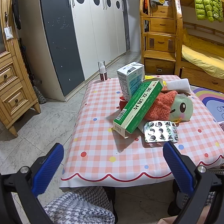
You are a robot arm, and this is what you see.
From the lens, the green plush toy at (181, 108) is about 30.9 cm away.
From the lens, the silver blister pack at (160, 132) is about 27.8 cm away.
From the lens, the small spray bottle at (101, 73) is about 55.3 cm away.
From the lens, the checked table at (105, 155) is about 27.3 cm away.
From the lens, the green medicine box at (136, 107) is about 27.2 cm away.
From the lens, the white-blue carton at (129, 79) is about 30.0 cm away.
